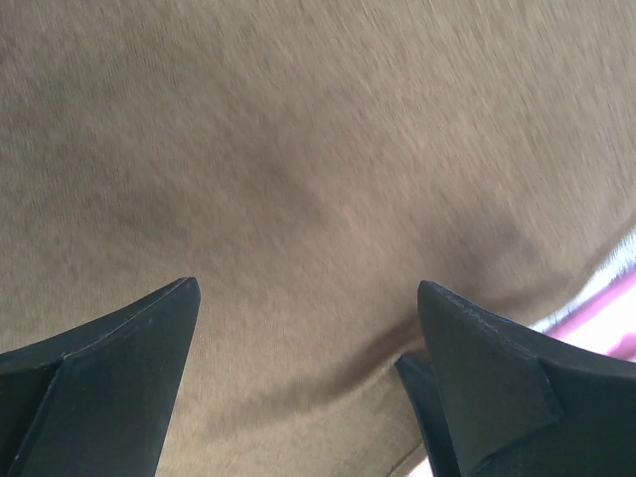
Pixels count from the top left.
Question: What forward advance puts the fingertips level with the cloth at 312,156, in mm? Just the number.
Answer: 59

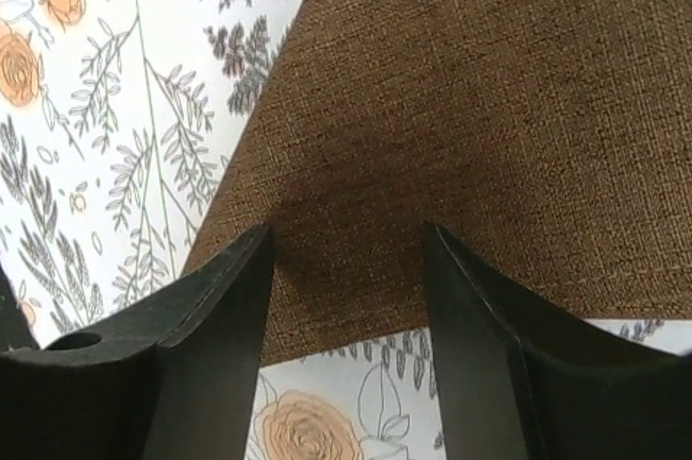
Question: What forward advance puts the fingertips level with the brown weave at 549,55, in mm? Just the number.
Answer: 21

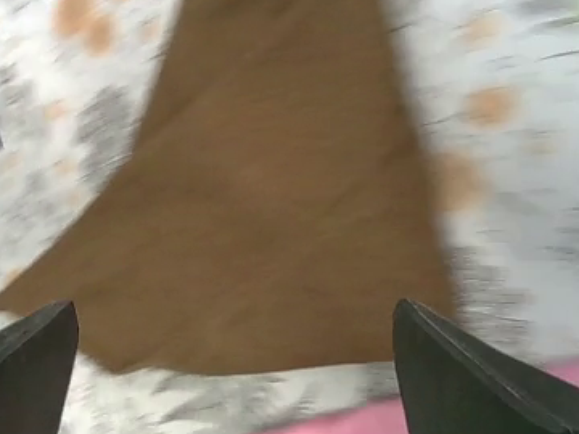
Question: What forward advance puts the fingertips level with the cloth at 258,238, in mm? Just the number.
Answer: 144

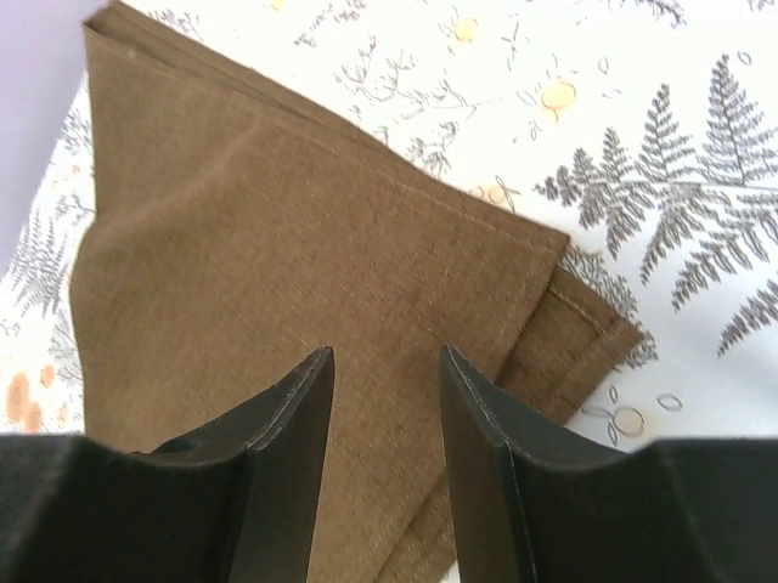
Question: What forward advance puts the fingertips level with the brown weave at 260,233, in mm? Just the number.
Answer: 112

